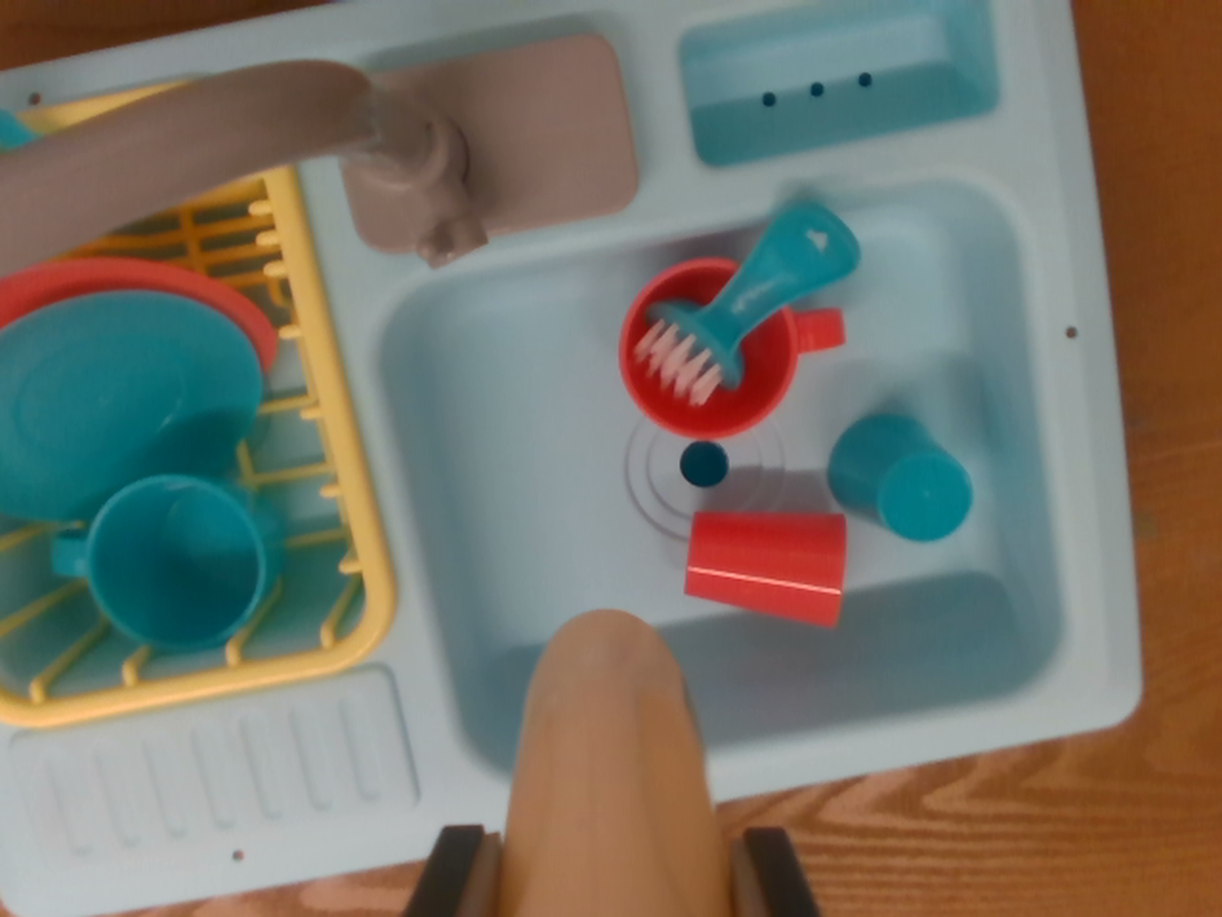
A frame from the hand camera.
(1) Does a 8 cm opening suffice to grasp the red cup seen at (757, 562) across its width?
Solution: yes
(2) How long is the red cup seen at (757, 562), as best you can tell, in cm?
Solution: 5.4 cm
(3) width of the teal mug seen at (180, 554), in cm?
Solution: 6.0 cm
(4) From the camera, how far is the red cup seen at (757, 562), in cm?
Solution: 40.3 cm
